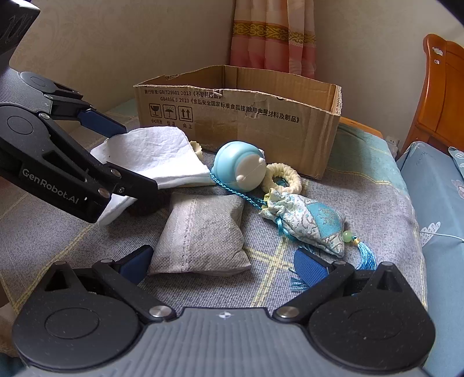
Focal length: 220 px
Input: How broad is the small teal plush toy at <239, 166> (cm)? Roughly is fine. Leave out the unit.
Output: 5
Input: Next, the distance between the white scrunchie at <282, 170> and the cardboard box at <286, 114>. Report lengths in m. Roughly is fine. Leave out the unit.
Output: 0.06
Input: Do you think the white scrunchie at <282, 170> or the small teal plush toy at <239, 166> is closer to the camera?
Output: small teal plush toy
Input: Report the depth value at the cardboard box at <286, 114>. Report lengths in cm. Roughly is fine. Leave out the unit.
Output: 19
